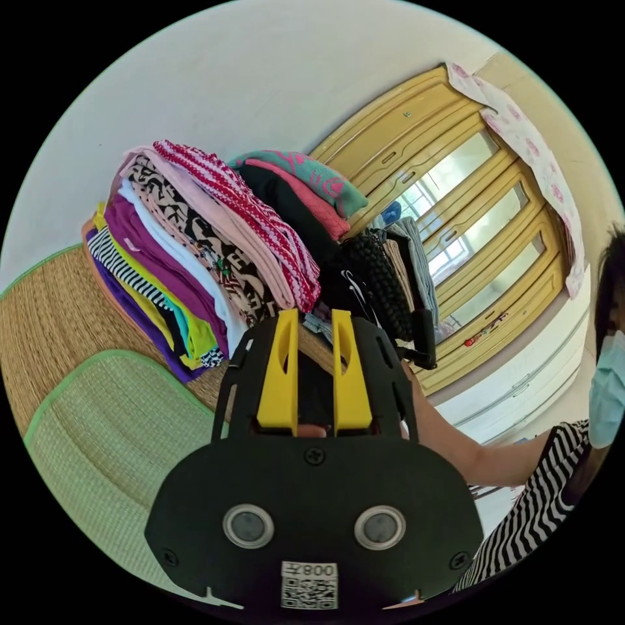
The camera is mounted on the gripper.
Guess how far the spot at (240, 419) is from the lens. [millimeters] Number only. 62
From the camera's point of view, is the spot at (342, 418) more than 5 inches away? no
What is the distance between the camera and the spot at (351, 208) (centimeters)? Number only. 46.0
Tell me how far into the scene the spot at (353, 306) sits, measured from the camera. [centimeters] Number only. 61.8
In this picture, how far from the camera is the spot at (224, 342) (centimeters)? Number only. 24.5
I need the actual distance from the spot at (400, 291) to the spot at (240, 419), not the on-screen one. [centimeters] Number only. 61.1
